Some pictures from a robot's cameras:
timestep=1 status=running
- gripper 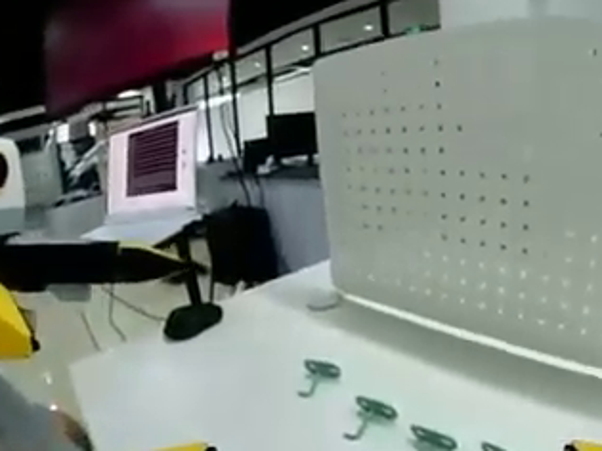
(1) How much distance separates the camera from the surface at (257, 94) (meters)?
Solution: 5.45
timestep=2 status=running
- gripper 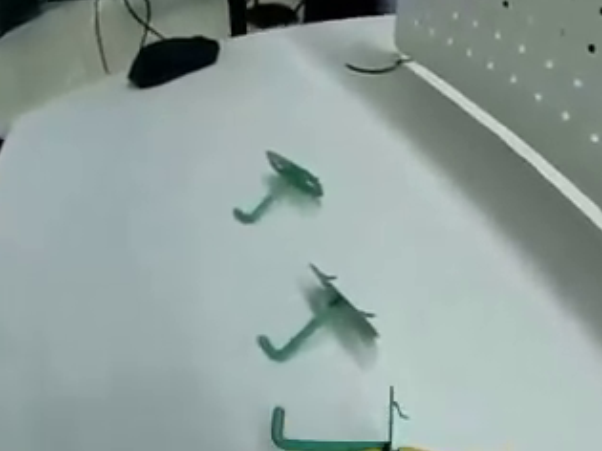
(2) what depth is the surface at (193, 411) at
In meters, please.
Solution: 0.15
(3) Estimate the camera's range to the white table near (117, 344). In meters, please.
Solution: 0.18
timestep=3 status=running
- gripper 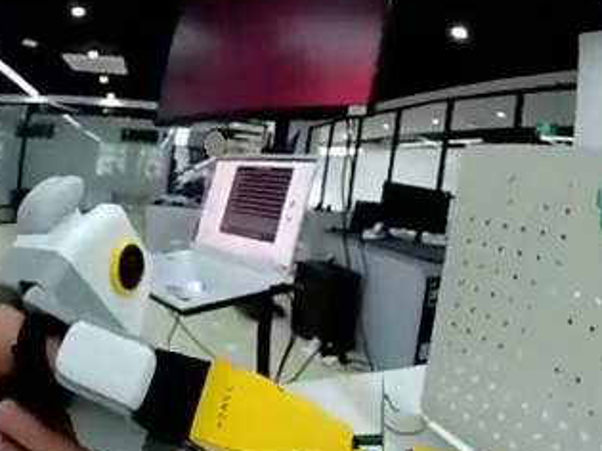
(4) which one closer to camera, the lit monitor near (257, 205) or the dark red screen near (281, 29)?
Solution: dark red screen
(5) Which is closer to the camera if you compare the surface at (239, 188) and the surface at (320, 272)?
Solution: surface at (239, 188)
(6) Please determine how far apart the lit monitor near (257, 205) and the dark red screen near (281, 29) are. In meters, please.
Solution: 0.36
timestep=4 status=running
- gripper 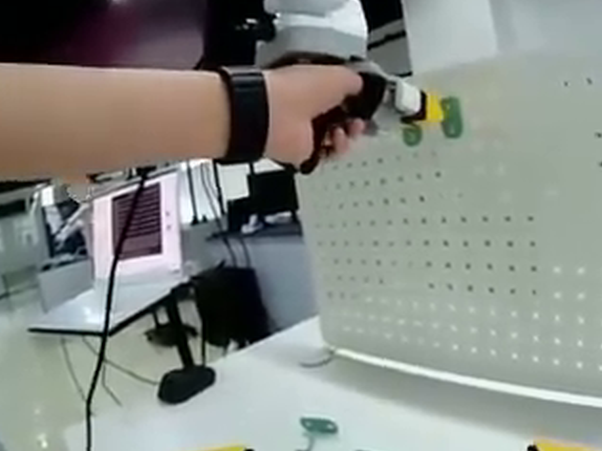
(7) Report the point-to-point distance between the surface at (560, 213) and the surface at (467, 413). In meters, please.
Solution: 0.24
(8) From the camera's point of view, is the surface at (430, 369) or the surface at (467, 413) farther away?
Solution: surface at (430, 369)
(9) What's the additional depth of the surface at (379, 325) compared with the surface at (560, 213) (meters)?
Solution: 0.21
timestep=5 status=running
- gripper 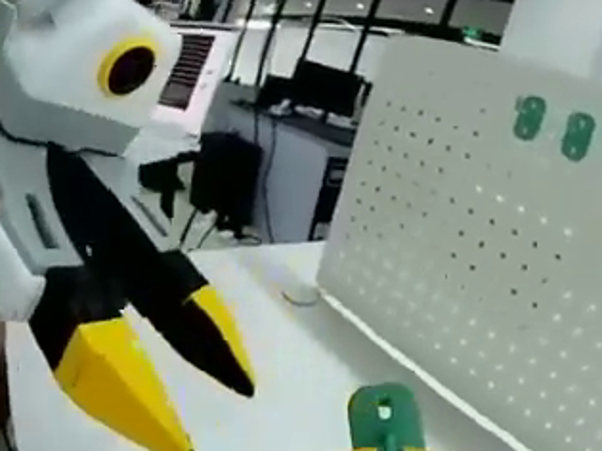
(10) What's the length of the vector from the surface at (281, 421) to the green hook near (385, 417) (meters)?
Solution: 0.25
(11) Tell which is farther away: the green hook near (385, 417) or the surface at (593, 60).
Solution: surface at (593, 60)
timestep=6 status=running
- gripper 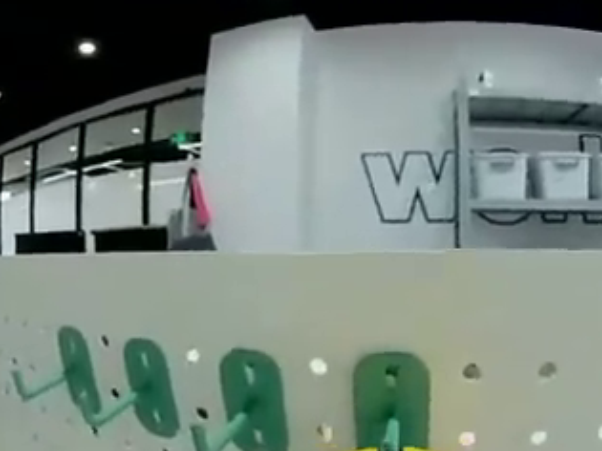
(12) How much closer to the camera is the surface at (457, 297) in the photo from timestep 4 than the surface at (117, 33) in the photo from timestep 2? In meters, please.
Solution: 2.67
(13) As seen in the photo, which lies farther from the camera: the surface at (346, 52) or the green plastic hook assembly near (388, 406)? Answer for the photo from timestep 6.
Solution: surface at (346, 52)
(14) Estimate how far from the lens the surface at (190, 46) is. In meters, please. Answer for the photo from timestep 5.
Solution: 0.76
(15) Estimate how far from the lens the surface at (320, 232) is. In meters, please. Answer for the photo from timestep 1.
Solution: 2.44
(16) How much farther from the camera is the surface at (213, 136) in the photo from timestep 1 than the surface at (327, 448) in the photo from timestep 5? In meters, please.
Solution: 5.90
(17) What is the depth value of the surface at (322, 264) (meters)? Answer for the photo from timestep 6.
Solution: 0.13
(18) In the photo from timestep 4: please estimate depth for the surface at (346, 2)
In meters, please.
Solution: 0.27
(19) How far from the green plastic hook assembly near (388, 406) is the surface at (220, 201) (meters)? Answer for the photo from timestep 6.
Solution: 2.56
